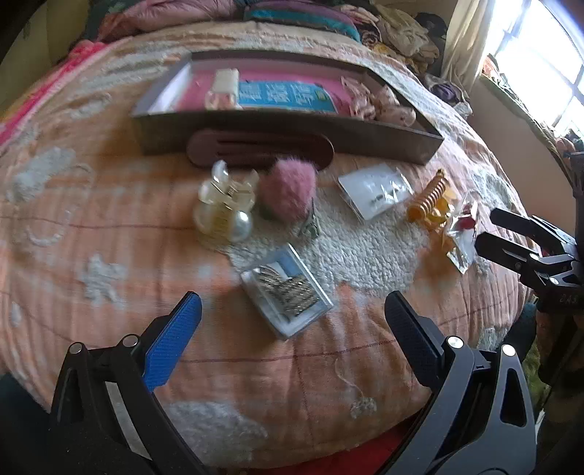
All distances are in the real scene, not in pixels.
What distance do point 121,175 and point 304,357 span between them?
0.188 m

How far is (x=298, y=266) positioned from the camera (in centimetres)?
12.0

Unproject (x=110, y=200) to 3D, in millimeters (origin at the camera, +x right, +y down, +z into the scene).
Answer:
(-136, -24, 128)

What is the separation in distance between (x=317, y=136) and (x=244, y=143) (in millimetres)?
54

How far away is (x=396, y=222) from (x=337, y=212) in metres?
0.054

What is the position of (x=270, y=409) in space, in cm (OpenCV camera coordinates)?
(-1.2, 10.1, 9.9)

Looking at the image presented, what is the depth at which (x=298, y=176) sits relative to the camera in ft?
0.447

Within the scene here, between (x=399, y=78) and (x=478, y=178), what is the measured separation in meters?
0.398

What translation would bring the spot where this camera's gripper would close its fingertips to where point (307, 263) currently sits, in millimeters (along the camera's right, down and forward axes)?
(11, -15, 10)

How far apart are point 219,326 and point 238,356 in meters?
0.020

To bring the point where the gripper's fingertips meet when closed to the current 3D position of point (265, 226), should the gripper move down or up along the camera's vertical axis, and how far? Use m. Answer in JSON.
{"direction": "up", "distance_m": 0.039}

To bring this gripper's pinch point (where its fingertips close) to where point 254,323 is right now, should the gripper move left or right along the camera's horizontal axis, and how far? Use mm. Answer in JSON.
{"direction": "left", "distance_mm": 20}

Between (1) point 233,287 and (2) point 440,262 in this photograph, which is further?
(2) point 440,262

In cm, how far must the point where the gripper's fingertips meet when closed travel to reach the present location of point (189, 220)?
7.9

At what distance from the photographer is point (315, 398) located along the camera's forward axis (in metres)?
0.105

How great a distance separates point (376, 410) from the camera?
10.8 centimetres

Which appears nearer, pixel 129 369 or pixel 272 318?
pixel 129 369

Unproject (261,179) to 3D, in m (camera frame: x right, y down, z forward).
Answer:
(-0.019, -0.034, 0.141)

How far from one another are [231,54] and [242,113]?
23.2cm

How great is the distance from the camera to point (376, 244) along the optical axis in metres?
0.158

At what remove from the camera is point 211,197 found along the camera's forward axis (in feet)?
0.399

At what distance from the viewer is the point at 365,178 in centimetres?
17.6

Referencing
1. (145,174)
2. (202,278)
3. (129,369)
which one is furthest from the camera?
(145,174)

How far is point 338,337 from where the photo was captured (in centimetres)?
12.1

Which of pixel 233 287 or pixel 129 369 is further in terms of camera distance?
pixel 233 287

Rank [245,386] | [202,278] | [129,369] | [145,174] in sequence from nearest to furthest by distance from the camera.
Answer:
1. [129,369]
2. [245,386]
3. [202,278]
4. [145,174]

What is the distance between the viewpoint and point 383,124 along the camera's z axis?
0.167m
